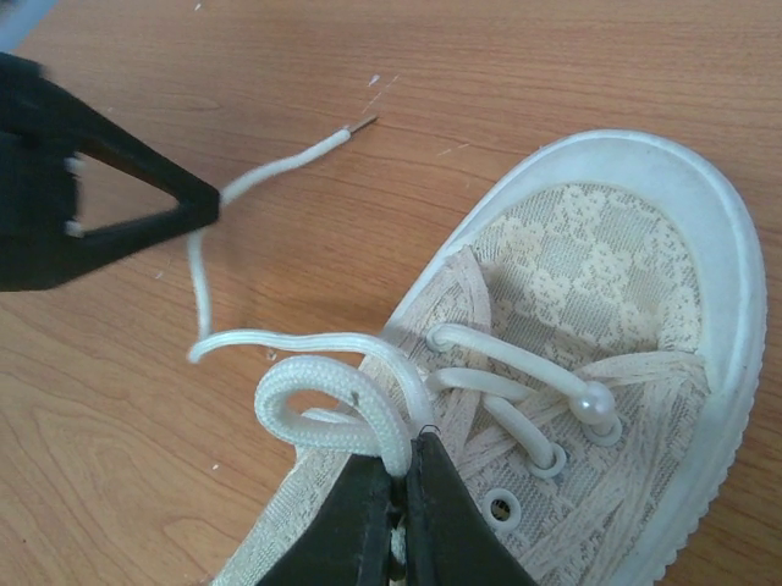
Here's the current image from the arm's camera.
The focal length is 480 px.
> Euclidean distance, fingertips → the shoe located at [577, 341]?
Approx. 0.06 meters.
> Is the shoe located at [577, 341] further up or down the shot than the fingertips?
Up.
